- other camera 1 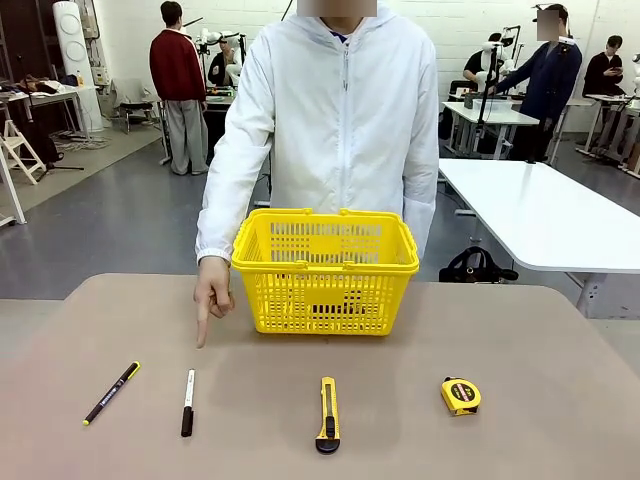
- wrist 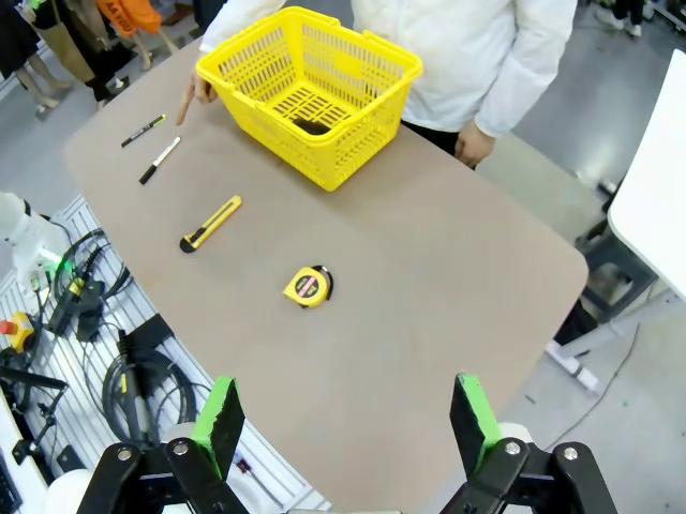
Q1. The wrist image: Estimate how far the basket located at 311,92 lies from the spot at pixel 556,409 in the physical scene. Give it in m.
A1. 1.467 m

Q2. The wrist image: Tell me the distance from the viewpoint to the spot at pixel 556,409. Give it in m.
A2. I'd say 1.361 m.

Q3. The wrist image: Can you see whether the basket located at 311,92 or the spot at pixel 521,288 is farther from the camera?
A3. The basket located at 311,92 is more distant.

